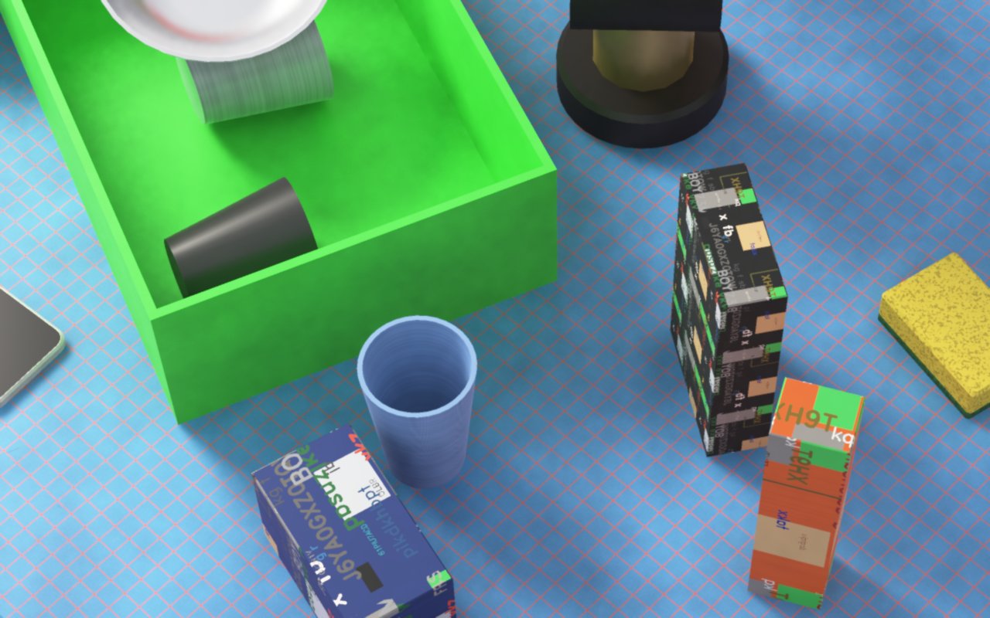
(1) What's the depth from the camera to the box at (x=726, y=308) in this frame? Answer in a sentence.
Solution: In this image, the depth of the box at (x=726, y=308) is roughly 1.35 m.
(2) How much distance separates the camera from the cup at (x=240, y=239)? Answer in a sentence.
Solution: The camera sees the cup at (x=240, y=239) at a depth of 1.50 m.
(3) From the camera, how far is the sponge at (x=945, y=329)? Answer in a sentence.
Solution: The distance from the camera to the sponge at (x=945, y=329) is 1.50 m.
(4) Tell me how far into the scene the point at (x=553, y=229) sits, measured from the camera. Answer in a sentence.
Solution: From the viewpoint of this photo, the point at (x=553, y=229) is 1.52 m away.
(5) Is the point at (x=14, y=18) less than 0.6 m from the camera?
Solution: no
